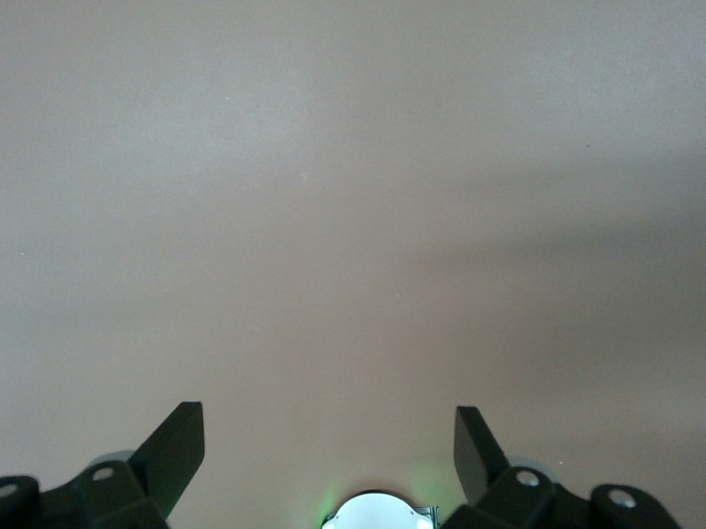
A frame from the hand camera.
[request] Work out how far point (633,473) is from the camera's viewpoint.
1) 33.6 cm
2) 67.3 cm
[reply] 2
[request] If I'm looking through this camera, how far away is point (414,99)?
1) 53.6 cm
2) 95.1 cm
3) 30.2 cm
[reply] 1
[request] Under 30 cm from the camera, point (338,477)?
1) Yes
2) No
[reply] 2
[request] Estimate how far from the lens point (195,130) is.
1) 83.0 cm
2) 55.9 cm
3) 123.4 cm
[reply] 2
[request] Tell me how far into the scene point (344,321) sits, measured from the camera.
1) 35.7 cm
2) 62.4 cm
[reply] 2
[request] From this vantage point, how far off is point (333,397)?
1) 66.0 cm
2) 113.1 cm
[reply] 1
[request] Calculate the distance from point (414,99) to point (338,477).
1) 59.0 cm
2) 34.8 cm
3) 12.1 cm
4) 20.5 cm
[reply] 1
